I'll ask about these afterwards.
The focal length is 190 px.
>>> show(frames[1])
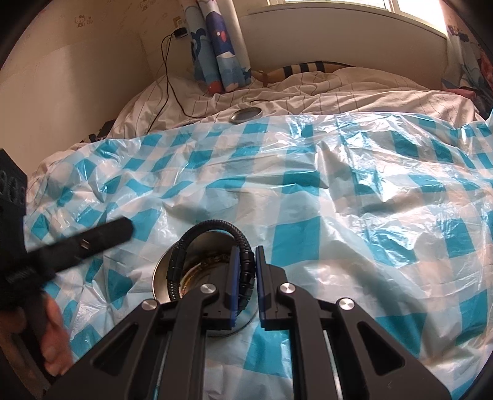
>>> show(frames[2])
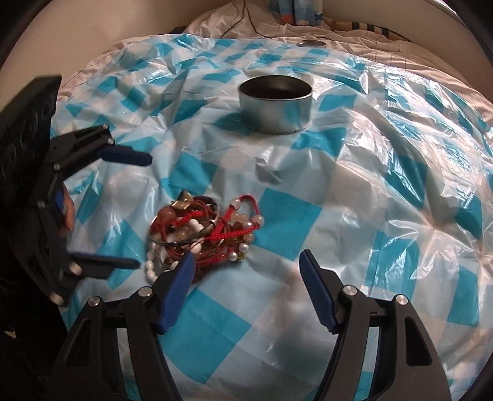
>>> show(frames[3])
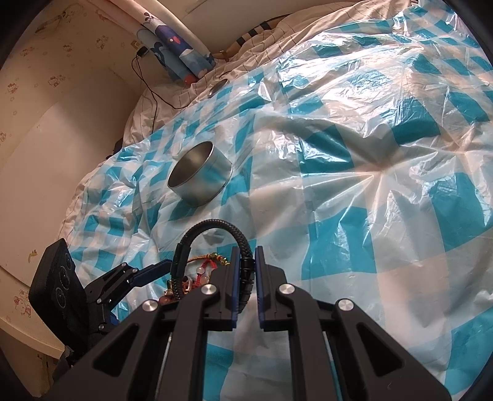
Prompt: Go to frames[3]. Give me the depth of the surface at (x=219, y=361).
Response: That's 0.117 meters.

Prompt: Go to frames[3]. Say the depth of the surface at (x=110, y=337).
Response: About 0.044 meters.

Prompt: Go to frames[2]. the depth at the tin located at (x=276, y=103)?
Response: I'd estimate 0.187 meters.

